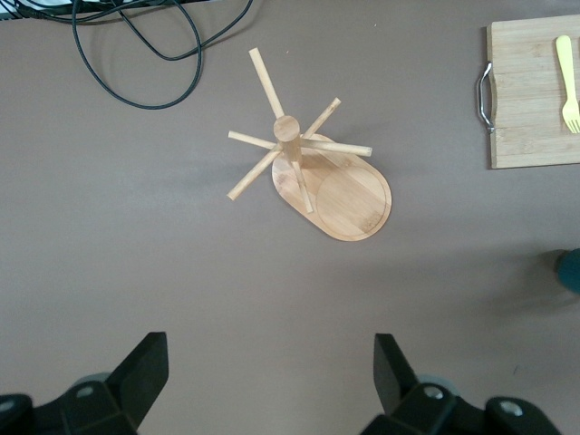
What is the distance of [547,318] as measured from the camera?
0.614 meters

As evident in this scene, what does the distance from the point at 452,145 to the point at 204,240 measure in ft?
1.517

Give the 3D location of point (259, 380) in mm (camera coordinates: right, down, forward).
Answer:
(-60, 289, 636)

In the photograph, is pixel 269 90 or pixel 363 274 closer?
pixel 269 90

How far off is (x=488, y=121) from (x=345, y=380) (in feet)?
1.688

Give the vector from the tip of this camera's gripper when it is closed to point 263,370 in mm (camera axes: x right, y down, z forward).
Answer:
(-43, 208, 470)

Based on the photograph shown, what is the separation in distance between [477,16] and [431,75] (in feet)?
0.398

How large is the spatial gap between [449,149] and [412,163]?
0.068 metres

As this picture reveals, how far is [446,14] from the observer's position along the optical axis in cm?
58.8

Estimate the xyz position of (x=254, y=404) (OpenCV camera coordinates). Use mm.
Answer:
(-71, 336, 639)

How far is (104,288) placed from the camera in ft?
2.079

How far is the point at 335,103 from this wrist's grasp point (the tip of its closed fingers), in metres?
0.355

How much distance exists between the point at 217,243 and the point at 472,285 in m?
0.455

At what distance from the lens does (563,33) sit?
56.8 cm

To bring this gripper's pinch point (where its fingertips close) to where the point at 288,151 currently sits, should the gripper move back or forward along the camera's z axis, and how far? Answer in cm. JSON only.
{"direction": "forward", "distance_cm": 23.0}

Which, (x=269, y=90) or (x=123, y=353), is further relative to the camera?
(x=123, y=353)

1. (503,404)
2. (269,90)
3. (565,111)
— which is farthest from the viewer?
(565,111)

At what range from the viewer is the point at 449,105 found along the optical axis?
0.597 meters

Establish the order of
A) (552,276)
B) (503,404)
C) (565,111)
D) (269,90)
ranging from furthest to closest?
(552,276) > (565,111) > (269,90) > (503,404)

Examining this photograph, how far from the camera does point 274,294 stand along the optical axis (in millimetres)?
625

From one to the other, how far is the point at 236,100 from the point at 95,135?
260 mm

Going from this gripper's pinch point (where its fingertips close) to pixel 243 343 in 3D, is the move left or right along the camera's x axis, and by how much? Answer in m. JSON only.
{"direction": "left", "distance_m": 0.079}

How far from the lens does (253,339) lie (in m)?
0.632

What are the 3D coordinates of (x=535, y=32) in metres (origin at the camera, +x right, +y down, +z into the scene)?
(0.396, -0.309, 0.570)

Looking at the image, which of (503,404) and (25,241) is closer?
(503,404)

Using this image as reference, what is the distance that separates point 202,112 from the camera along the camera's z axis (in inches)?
24.04

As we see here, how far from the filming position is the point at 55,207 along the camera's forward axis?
2.059ft
